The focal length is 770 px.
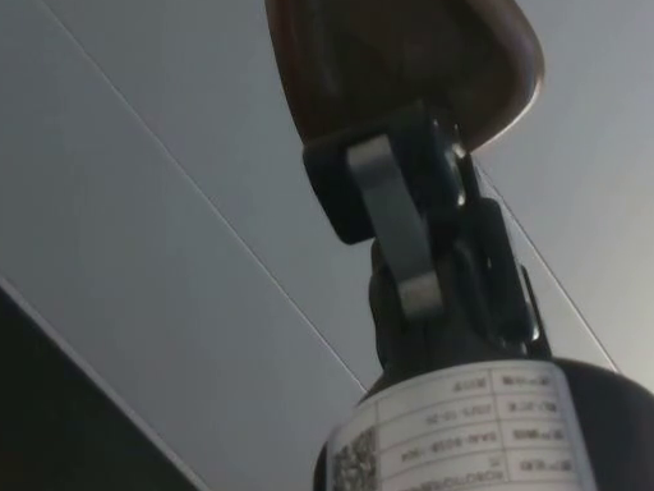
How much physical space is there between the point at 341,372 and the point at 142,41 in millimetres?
677

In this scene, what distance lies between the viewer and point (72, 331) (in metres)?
1.453

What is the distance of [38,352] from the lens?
1470 mm

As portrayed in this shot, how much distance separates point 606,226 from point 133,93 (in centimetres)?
77.2

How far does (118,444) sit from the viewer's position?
157.3 cm

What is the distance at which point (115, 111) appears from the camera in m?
1.195

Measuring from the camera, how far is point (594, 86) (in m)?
1.126

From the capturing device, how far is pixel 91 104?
46.92 inches

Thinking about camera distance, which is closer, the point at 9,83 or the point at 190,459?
the point at 9,83

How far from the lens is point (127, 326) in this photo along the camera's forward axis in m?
1.430

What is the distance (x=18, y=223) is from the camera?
1335 millimetres

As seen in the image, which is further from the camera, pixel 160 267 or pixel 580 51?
pixel 160 267

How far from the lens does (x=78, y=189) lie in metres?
1.282

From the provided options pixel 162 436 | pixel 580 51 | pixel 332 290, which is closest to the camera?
pixel 580 51

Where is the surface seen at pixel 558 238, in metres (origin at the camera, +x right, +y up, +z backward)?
(0.381, 0.012, -1.279)

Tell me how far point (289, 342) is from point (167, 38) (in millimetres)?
574

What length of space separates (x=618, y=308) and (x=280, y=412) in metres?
0.650

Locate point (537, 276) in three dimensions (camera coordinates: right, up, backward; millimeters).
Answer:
(360, -54, -1331)

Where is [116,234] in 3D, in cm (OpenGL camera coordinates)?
(-35.6, 1.8, -132.3)

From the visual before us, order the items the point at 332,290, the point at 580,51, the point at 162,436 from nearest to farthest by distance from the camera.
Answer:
1. the point at 580,51
2. the point at 332,290
3. the point at 162,436

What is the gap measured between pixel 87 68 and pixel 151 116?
113 mm

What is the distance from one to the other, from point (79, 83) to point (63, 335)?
513mm
